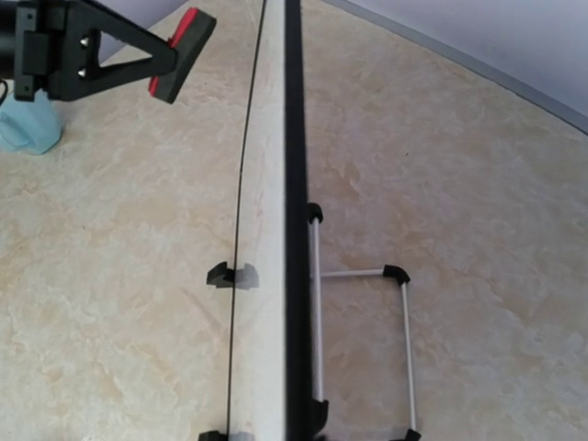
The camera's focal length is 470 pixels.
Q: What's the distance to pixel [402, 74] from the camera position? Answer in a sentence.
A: I'd say 53 centimeters.
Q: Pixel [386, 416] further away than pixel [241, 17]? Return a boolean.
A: False
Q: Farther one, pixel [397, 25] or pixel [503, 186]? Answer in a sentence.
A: Pixel [397, 25] lies farther out.
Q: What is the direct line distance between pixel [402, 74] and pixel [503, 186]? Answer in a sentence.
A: They're about 19 centimeters apart.
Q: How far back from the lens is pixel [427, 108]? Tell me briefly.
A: Maybe 50 centimeters.
